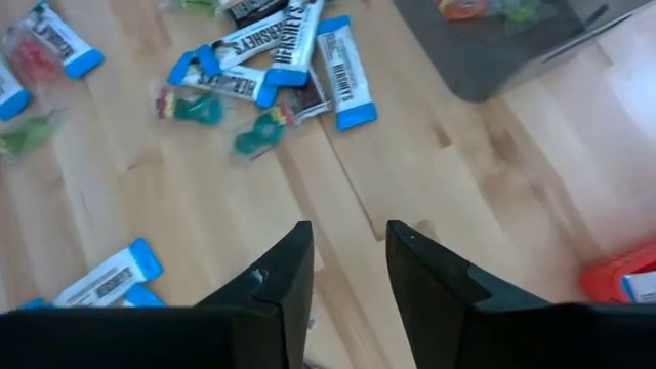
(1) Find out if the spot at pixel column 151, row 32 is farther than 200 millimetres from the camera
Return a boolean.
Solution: True
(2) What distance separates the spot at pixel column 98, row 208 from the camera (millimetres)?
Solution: About 277 millimetres
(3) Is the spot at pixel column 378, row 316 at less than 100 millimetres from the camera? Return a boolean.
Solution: False
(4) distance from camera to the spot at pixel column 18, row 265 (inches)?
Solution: About 10.8 inches
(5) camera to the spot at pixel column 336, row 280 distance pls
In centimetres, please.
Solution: About 25.1 centimetres
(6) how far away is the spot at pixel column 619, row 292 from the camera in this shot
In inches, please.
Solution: About 7.9 inches
